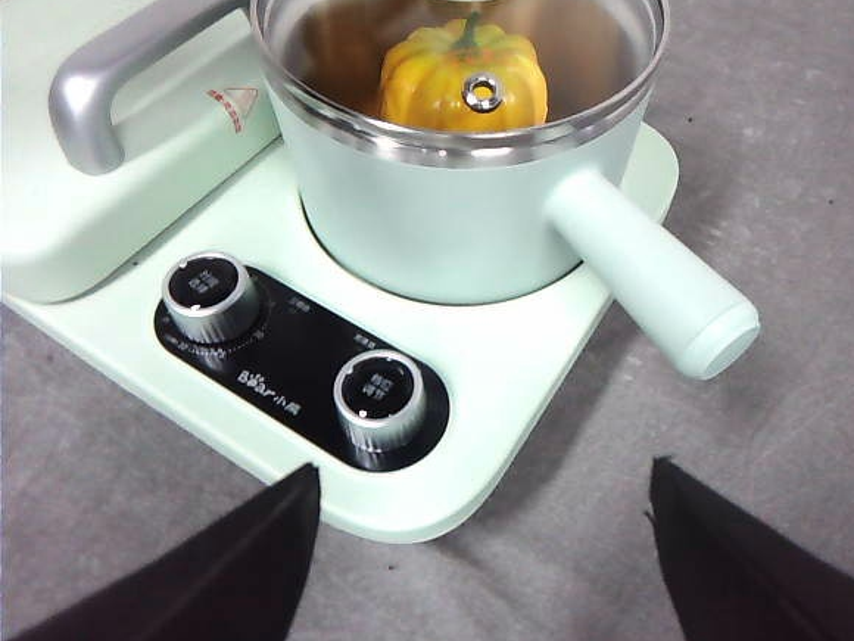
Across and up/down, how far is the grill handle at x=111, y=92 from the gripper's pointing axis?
You'd move 14.8cm to the left and 6.2cm up.
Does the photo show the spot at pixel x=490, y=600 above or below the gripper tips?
The spot at pixel x=490, y=600 appears below the gripper tips in the photo.
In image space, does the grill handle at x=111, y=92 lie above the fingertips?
Yes.
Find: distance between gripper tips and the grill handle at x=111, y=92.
Something like 23.7cm.
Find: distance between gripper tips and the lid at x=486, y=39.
Something like 24.8cm.
